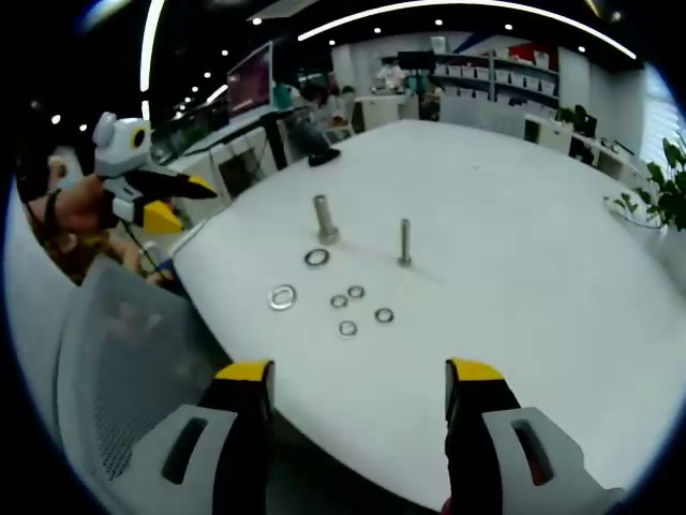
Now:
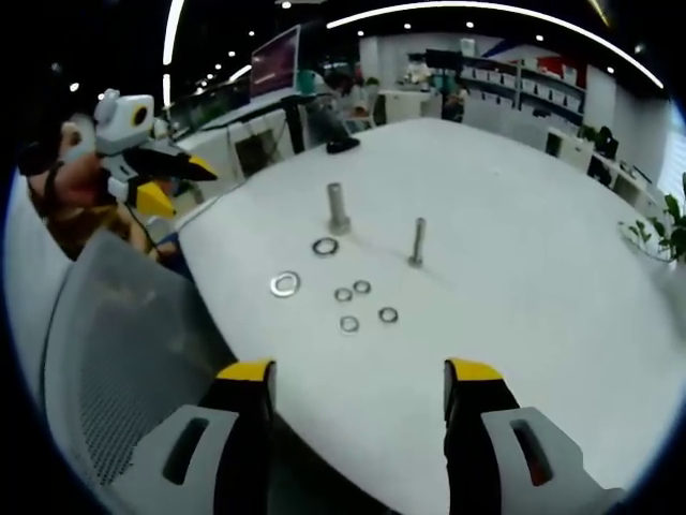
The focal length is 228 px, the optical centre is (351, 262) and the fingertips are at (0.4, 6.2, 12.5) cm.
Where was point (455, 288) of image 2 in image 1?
[445, 283]
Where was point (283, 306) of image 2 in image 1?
[281, 318]
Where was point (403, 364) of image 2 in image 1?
[403, 361]
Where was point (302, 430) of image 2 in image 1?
[306, 429]
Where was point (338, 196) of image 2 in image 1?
[324, 208]
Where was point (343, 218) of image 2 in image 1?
[331, 228]
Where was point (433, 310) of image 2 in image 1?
[427, 307]
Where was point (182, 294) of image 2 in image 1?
[184, 315]
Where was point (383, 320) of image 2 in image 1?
[379, 321]
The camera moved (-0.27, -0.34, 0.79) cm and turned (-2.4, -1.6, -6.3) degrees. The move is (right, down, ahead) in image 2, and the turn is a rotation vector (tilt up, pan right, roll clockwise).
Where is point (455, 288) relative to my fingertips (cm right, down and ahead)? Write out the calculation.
Same point in image 1: (445, 283)
Lens distortion: small
With the camera's turn undone = (445, 283) rotated by (2.4, 1.6, 6.3) degrees = (450, 284)
Disparity in x = 450 - 455 = -5 px, too small to triangulate
Depth by eye ~ 22.6 cm
Right of the camera ~ 11.2 cm
Down from the camera ~ 2.8 cm
From the fingertips = (right, down, depth) - fingertips = (11.2, 2.8, 22.6) - (0.4, 6.2, 12.5) = (10.8, -3.4, 10.1) cm
Between the fingers? no
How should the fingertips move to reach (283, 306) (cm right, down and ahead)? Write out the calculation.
Same point in image 1: (281, 318)
Lens distortion: small
With the camera's turn undone = (281, 318) rotated by (2.4, 1.6, 6.3) degrees = (283, 300)
Disparity in y = 300 - 306 = -6 px, too small to triangulate
Depth by eye ~ 23.1 cm
Right of the camera ~ -7.2 cm
Down from the camera ~ 4.7 cm
From the fingertips = (right, down, depth) - fingertips = (-7.2, 4.7, 23.1) - (0.4, 6.2, 12.5) = (-7.6, -1.5, 10.6) cm
Between the fingers? no
